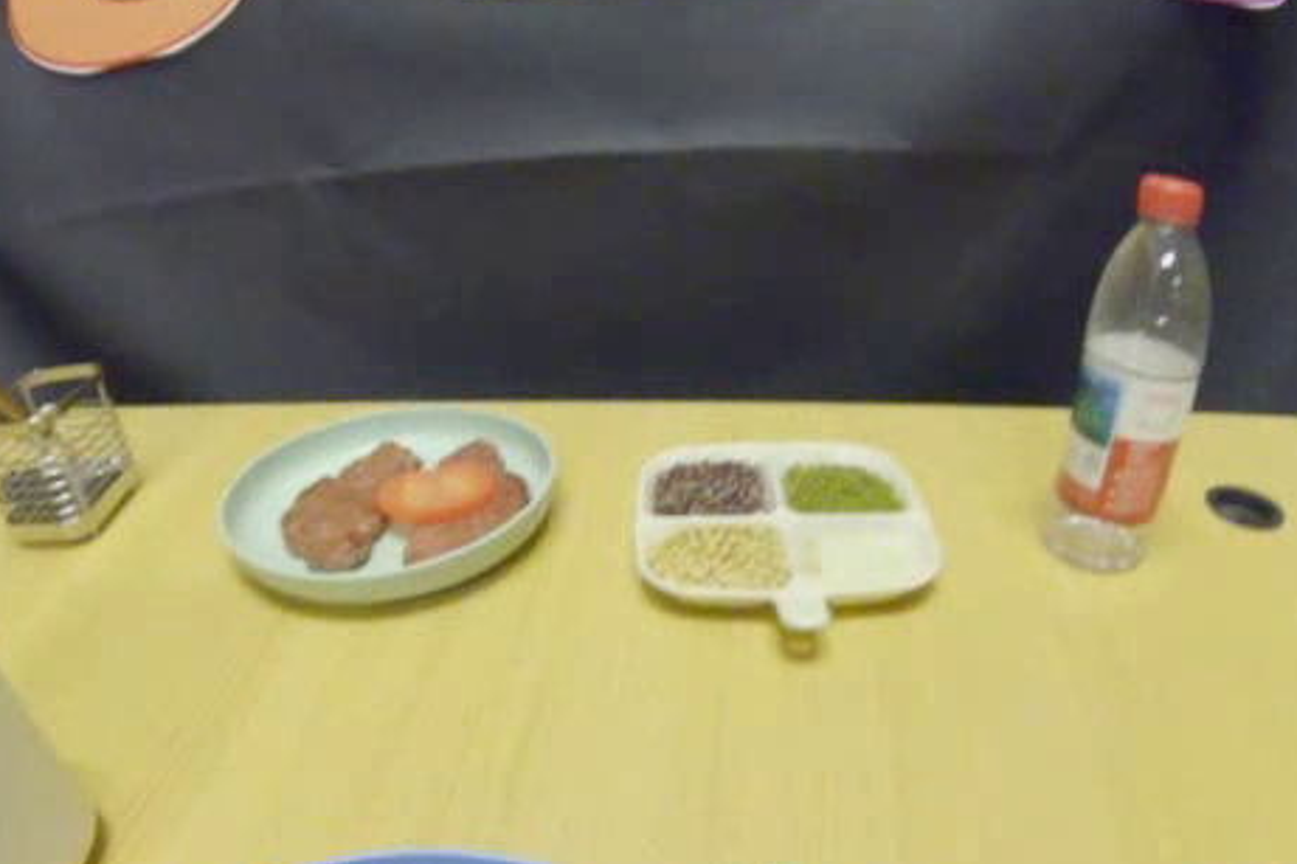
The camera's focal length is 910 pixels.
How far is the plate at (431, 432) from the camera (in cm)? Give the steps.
Physical size ~ 20.5 cm
Edges: (227, 542), (556, 469)
Apparent size = sqrt((556 - 227)**2 + (542 - 469)**2) = 337 px
Distance from the camera = focal length * physical size / apparent size = 910 * 20.5 / 337 = 55.4 cm
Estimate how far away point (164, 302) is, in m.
0.784
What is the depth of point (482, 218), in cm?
73.6
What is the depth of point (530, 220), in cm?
73.3
